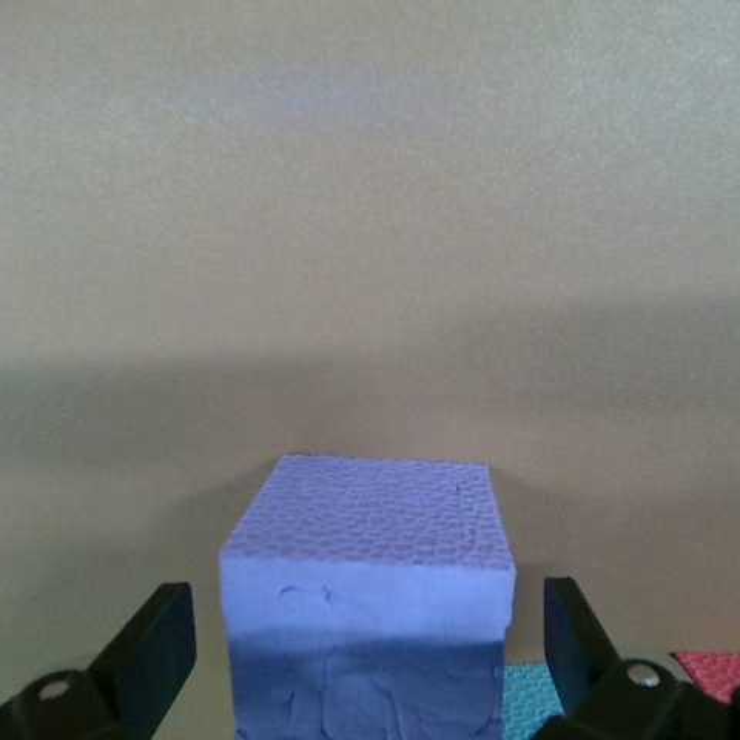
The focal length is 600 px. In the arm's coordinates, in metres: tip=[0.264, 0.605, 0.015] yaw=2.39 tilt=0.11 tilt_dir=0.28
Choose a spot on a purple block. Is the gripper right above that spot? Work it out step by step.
Purple block: pixel (364, 541)
Spot straight below the gripper: (371, 589)
Gap right in the image ≈ 0.002 m
Gap up in the image ≈ 0.031 m
Image right, in the arm's axes = (cos(yaw), sin(yaw)) = (cos(2.39), sin(2.39)) = (-0.731, 0.683)
Image up, in the arm's axes = (-sin(yaw), cos(yaw)) = (-0.683, -0.731)
Move = gap right × image right + gap up × image up = 0.002 × (-0.731, 0.683) + 0.031 × (-0.683, -0.731) = (-0.023, -0.021) m
Goal = tip + move = (0.264, 0.605) + (-0.023, -0.021) = (0.241, 0.584) m
Length of the move = √((-0.023)² + (-0.021)²) = 0.031 m
Lined up (within 0.02 m)? 0.031 ≥ 0.02, so no
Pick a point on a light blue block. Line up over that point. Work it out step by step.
Light blue block: pixel (531, 703)
Spot straight below the gripper: (371, 589)
Gap right in the image ≈ 0.045 m
Gap up in the image ≈ -0.036 m
Image right, in the arm's axes = (cos(yaw), sin(yaw)) = (cos(2.39), sin(2.39)) = (-0.731, 0.683)
Image up, in the arm's axes = (-sin(yaw), cos(yaw)) = (-0.683, -0.731)
Move = gap right × image right + gap up × image up = 0.045 × (-0.731, 0.683) + (-0.036) × (-0.683, -0.731) = (-0.008, 0.057) m
Goal = tip + move = (0.264, 0.605) + (-0.008, 0.057) = (0.256, 0.662) m
Length of the move = √((-0.008)² + 0.057²) = 0.058 m
Already lined up (within 0.02 m)? 0.058 ≥ 0.02, so no
